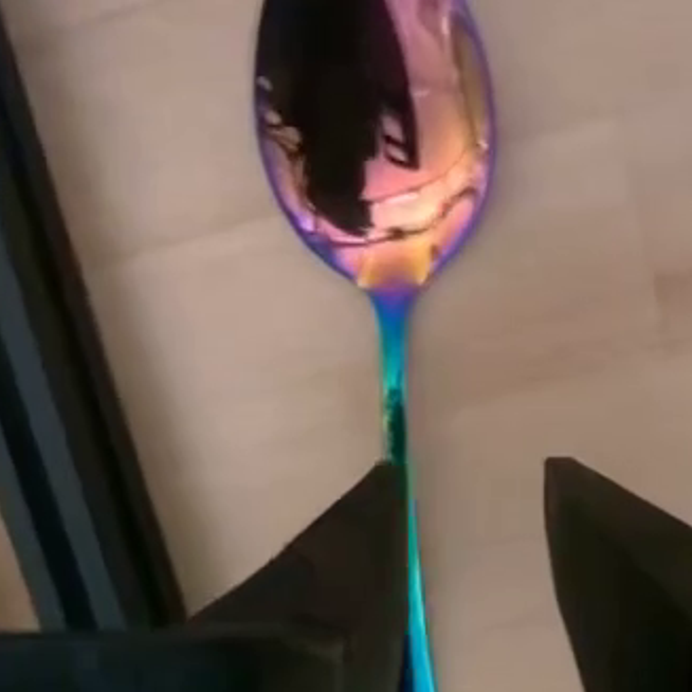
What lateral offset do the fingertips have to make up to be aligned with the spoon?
Left by 0.02 metres
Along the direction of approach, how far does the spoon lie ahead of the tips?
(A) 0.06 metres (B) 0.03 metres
(B)
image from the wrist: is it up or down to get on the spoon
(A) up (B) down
(A)
